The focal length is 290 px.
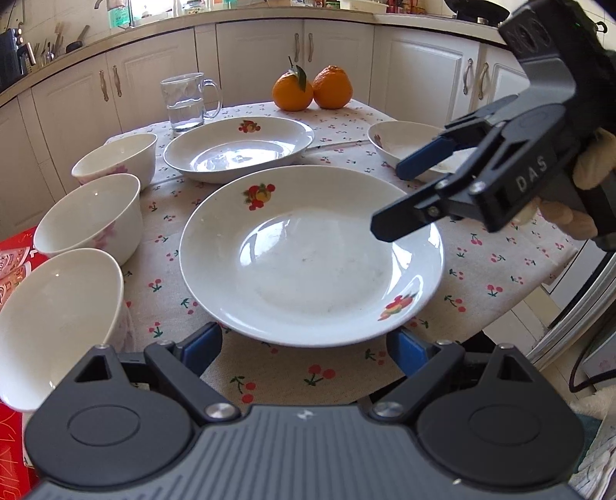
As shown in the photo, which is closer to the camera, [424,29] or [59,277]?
[59,277]

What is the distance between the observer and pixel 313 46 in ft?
3.352

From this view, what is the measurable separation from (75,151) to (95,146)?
0.105 m

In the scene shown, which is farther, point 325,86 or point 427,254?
point 325,86

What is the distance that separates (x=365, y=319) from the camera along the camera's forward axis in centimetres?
15.9

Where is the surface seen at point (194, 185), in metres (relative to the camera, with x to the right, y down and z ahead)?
(-0.120, -0.079, 0.289)

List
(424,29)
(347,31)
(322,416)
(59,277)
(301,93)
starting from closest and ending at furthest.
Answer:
(322,416) → (59,277) → (301,93) → (424,29) → (347,31)

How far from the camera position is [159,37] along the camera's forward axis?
0.748 m

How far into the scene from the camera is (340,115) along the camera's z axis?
486 mm

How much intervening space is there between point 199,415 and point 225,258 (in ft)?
0.478

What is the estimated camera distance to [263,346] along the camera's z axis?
0.527 feet

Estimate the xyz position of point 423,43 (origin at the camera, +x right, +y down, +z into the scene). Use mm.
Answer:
(473, -858, 832)

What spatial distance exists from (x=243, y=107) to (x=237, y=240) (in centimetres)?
43.4

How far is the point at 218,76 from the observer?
97.6cm

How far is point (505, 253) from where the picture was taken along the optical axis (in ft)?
0.722

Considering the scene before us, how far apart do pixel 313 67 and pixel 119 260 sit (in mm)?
1269

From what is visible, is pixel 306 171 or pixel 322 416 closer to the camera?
pixel 322 416

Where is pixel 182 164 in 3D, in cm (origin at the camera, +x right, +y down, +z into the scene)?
(-14.6, -11.2, 30.8)

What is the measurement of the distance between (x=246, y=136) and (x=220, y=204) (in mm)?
207

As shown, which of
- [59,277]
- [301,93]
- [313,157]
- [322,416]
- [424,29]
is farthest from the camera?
[424,29]

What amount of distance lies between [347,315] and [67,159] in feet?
4.454

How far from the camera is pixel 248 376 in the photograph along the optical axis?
0.147 m

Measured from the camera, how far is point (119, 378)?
2.54 inches
